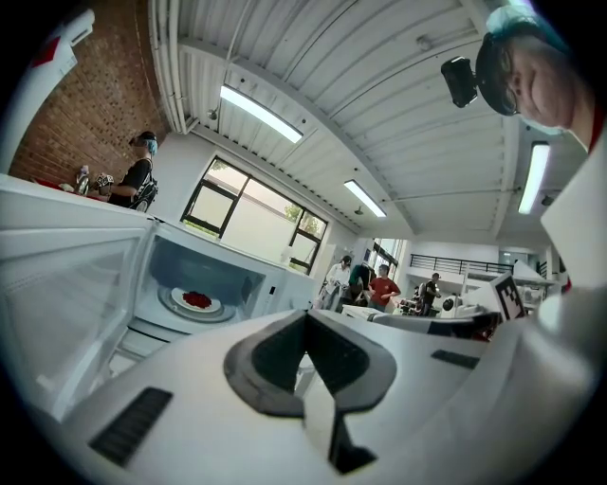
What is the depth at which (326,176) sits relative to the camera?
8.746 feet

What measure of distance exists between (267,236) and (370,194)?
7.854 ft

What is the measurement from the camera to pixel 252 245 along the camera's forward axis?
3086 millimetres

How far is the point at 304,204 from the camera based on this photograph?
11.802 feet

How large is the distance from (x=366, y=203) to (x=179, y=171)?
3.54 metres

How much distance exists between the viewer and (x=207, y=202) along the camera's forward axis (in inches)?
100.19

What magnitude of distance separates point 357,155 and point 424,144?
86.8 centimetres

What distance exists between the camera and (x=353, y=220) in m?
4.12

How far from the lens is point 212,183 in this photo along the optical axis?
101.08 inches

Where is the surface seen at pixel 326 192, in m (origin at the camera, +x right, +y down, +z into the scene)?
(0.501, -1.158, 3.249)

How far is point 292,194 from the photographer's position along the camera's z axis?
3.37 m

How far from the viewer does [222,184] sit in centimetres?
267.4

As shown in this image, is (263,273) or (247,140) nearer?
(263,273)

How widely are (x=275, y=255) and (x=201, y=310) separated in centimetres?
309.4

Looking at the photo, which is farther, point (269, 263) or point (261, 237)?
point (261, 237)

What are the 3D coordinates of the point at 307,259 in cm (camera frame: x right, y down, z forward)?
(6.2, 47.2, 383.1)

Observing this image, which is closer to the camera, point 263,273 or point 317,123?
point 263,273
